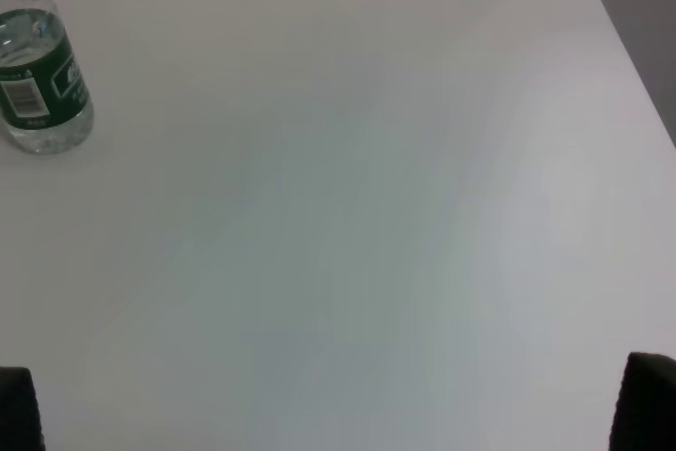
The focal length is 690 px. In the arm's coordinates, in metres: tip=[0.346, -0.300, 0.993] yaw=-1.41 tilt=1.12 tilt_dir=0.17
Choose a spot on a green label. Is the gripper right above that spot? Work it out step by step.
Green label: pixel (30, 75)
Where the gripper would land: below the image
Error right in the image ≈ -0.170 m
Error up in the image ≈ 0.313 m
Image right, in the arm's axes = (cos(yaw), sin(yaw)) = (cos(-1.41), sin(-1.41)) = (0.160, -0.987)
Image up, in the arm's axes = (-sin(yaw), cos(yaw)) = (0.987, 0.160)
Move = error right × image right + error up × image up = -0.170 × (0.160, -0.987) + 0.313 × (0.987, 0.160) = (0.282, 0.218) m
Target = tip + move = (0.346, -0.300) + (0.282, 0.218) = (0.628, -0.082) m
Length of the move = √(0.282² + 0.218²) = 0.356 m
Lined up (within 0.02 m)? 0.356 ≥ 0.02, so no
